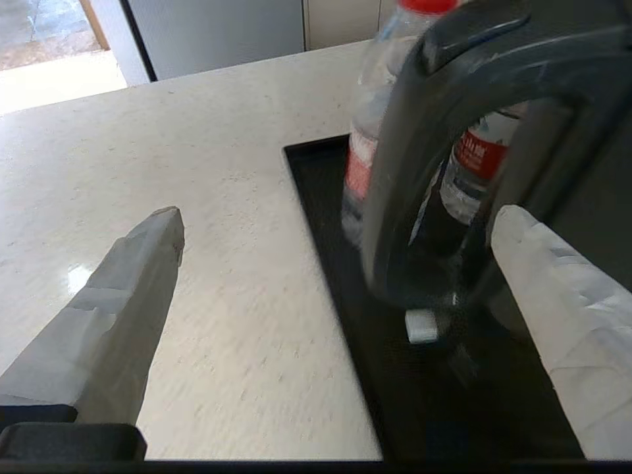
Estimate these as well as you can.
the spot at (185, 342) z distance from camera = 32.3 centimetres
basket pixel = Basket not found
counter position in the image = (42, 198)
